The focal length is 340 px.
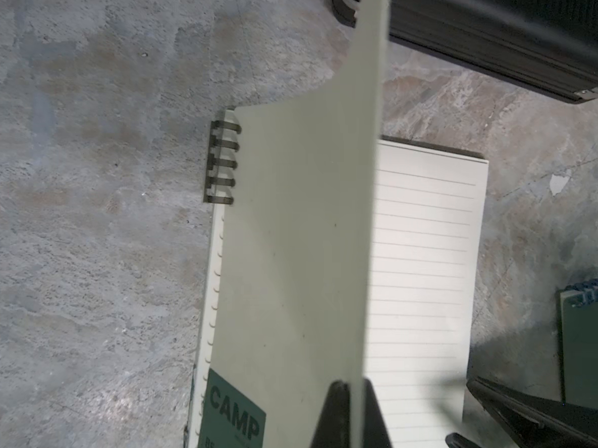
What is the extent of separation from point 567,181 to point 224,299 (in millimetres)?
270

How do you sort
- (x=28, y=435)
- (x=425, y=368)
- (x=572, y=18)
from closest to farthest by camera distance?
(x=572, y=18) → (x=28, y=435) → (x=425, y=368)

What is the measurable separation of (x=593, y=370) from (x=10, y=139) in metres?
0.425

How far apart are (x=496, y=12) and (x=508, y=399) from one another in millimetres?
224

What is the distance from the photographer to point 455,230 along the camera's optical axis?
231mm

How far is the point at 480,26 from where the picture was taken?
16.6 cm

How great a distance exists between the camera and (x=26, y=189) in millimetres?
196

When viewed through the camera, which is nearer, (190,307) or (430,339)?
(190,307)

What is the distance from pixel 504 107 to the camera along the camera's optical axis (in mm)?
230

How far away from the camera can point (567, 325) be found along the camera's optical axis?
250 mm

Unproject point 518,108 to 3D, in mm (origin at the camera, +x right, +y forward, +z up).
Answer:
(167, 231, 82)

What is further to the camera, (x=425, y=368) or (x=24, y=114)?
(x=425, y=368)

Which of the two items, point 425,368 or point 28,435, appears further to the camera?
point 425,368

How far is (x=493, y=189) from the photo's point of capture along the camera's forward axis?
0.767 feet

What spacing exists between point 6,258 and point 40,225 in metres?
0.021

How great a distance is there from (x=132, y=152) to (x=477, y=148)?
22.3cm

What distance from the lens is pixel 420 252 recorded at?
228 millimetres

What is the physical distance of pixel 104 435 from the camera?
21.2 centimetres

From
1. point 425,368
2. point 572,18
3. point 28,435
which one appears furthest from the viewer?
point 425,368

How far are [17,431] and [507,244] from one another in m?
0.314

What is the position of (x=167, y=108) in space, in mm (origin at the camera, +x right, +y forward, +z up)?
(-72, 201, 62)

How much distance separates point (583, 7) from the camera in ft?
0.539

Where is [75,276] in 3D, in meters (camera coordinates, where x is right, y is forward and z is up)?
(-0.116, 0.202, -0.025)
